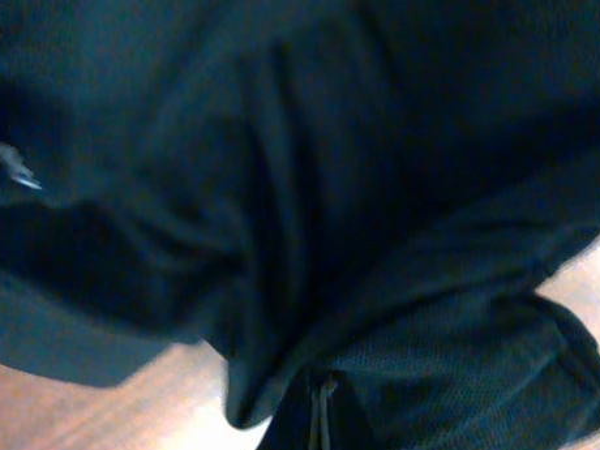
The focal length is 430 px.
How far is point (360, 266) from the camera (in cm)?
19.0
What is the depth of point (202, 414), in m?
0.231
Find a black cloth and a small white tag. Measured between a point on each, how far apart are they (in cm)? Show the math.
Black cloth: pixel (328, 170), depth ≈ 19.2 cm
Small white tag: pixel (8, 155), depth ≈ 20.6 cm
Offset across the image ≈ 15.7 cm
Depth offset = 20.6 - 19.2 = 1.4 cm
Total distance = sqrt(offset across the image^2 + depth offset^2) = sqrt(15.7^2 + 1.4^2) = 15.8 cm
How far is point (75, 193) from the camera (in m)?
0.208
